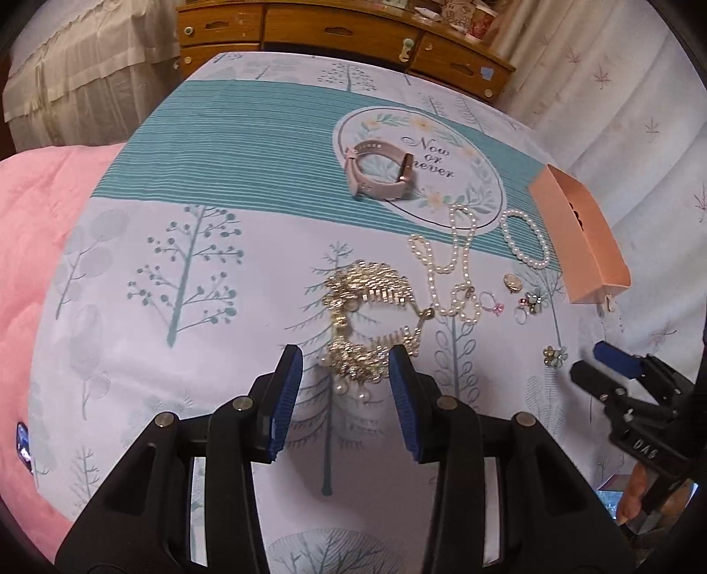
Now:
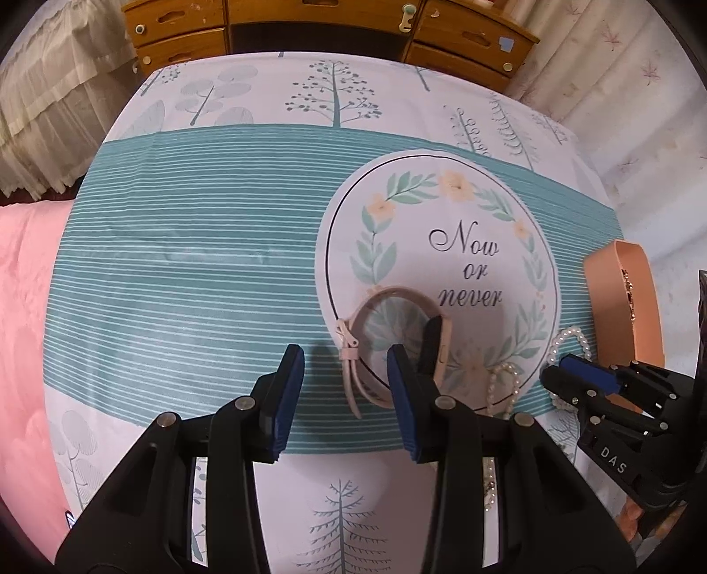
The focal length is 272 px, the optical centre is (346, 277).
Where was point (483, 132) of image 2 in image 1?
[446, 109]
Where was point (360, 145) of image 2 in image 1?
[362, 99]
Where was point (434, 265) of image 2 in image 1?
[404, 149]
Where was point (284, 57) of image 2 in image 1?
[316, 58]
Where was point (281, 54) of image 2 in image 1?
[313, 56]
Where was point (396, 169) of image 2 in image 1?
[383, 112]
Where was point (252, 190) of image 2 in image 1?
[297, 106]
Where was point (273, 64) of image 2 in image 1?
[309, 60]
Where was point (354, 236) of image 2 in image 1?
[356, 130]
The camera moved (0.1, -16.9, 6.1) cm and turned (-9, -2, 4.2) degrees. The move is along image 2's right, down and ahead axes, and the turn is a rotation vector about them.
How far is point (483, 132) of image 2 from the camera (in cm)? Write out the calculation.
Match in image 1: (446, 109)
Lens distortion: too large to triangulate
Depth ≈ 22.8 cm
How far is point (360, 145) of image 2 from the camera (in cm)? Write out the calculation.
Match in image 1: (362, 99)
Lens distortion: too large to triangulate
Depth ≈ 19.4 cm
